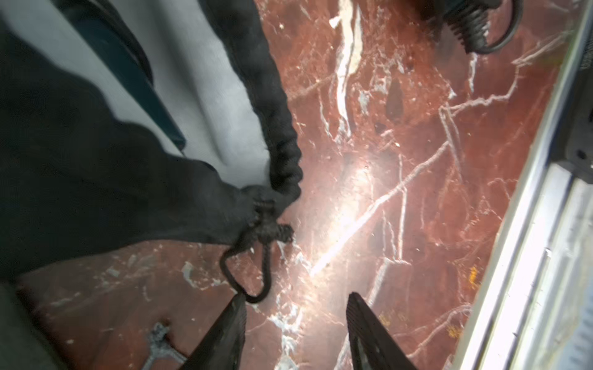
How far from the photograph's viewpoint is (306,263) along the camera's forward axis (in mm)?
148

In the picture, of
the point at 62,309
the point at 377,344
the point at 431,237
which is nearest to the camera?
the point at 377,344

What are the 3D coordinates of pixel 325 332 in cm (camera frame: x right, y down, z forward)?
(2.2, 10.1, 15.1)

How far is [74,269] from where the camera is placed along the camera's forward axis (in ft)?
0.407

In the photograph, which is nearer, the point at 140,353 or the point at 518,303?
the point at 140,353

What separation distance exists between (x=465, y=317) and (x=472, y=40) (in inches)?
7.82

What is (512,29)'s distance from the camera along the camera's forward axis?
13.5 cm

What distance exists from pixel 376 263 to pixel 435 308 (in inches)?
2.52

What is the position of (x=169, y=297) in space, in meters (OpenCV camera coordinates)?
(-0.082, 0.068, 0.133)

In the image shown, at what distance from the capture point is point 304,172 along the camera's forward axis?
0.147m

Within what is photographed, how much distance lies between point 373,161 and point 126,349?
0.660 ft

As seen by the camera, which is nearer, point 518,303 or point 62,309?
point 62,309

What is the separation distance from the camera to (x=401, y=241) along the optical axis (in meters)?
0.161

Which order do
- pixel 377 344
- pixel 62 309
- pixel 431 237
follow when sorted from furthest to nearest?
pixel 431 237 > pixel 62 309 > pixel 377 344

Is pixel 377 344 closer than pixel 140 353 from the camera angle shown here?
Yes

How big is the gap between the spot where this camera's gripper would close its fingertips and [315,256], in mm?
56

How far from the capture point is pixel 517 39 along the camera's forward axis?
177mm

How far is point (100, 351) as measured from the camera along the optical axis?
0.416 ft

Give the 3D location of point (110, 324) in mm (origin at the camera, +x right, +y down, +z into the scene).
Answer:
(-115, 81, 128)

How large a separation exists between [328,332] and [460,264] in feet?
0.393

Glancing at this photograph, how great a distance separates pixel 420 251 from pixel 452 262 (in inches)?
1.23

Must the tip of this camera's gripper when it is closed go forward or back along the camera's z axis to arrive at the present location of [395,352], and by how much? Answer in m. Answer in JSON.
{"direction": "back", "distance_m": 0.033}

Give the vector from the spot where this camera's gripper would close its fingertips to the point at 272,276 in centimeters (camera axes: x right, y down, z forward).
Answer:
(-1.6, 1.0, 4.9)

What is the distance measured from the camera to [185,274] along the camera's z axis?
13.5 centimetres

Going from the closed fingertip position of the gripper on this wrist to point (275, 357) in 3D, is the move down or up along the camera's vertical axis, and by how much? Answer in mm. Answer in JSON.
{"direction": "down", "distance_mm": 64}

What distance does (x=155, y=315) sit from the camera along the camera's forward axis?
13.2 cm
